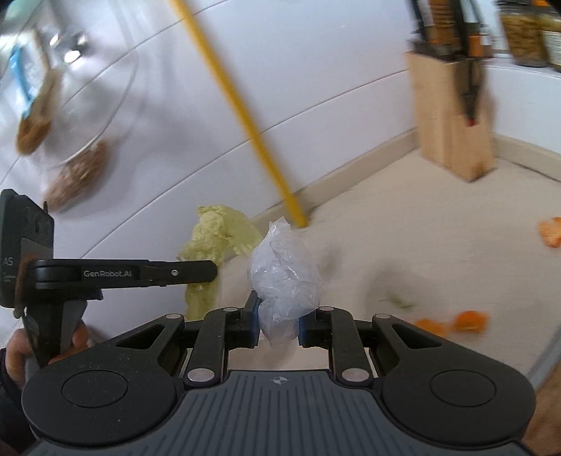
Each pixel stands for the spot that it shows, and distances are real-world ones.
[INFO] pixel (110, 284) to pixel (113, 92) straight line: 13 in
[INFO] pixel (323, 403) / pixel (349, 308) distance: 10 in
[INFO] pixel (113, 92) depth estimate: 12 in
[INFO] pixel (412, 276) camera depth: 11 in
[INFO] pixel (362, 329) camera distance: 3 in
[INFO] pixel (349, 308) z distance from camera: 11 in
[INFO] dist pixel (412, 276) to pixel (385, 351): 9 in
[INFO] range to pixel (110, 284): 6 in
